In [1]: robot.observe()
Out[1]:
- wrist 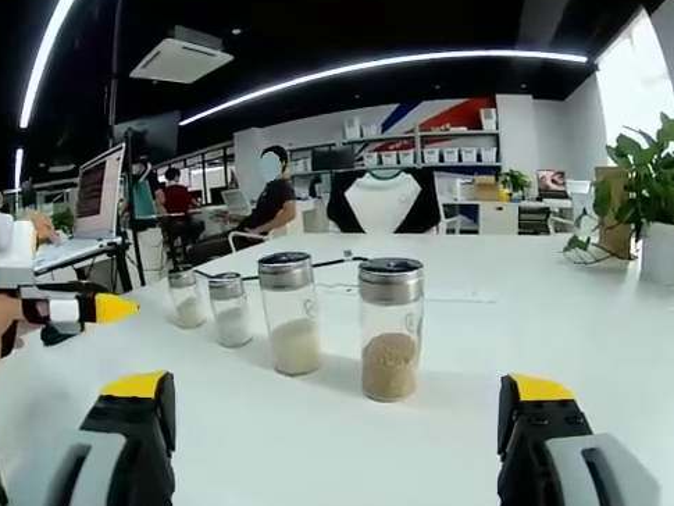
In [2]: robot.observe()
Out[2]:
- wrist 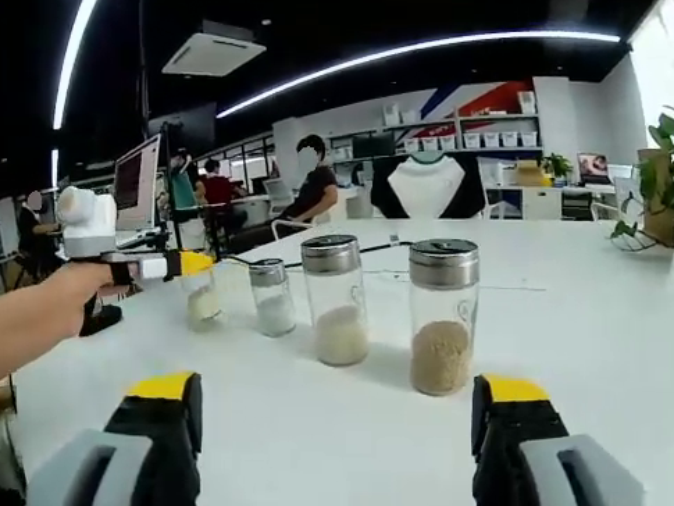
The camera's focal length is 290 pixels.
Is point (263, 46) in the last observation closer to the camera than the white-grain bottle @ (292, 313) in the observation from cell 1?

No

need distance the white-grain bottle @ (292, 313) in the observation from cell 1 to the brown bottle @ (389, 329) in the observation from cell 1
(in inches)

Approx. 3.9 inches

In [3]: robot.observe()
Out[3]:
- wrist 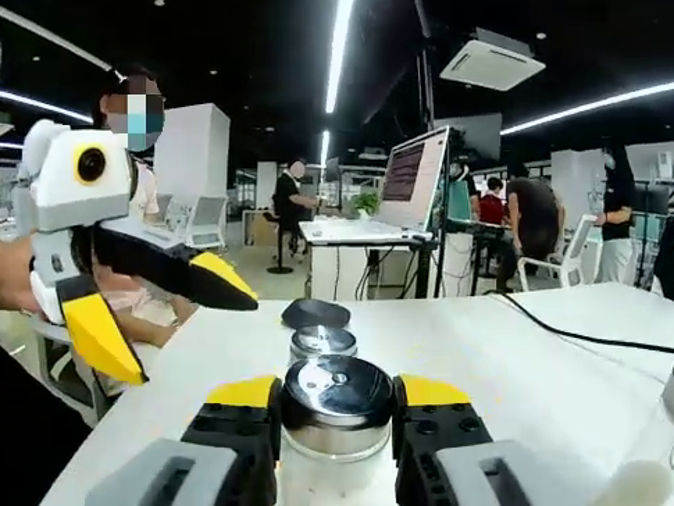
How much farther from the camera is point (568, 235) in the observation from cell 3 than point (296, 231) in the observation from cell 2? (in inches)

23.2 inches

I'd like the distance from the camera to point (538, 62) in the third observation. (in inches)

Approx. 76.9 inches

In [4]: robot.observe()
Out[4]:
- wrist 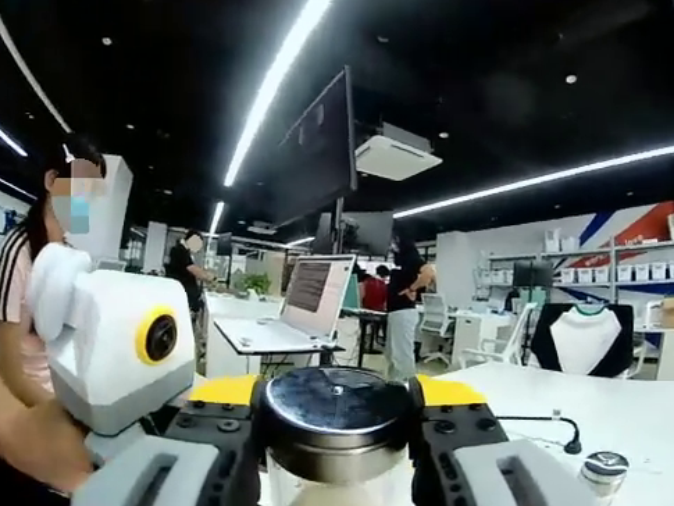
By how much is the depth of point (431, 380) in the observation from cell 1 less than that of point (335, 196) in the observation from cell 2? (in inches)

67.3 inches

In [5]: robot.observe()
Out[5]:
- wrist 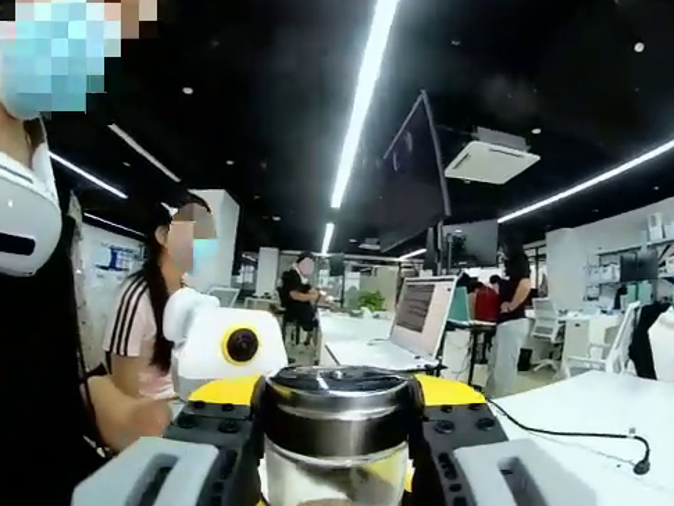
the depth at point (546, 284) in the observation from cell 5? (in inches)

Approx. 198.8 inches

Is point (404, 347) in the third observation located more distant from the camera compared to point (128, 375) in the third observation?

Yes

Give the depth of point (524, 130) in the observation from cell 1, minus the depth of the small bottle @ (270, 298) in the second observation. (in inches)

140.2 inches

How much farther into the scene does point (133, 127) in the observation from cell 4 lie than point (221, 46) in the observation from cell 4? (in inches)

Approx. 45.2 inches

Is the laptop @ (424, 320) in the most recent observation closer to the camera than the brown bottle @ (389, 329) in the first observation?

No

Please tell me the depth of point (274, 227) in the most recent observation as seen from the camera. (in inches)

Approx. 247.8 inches

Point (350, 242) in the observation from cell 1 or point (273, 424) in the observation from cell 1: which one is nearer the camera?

Point (273, 424) in the observation from cell 1

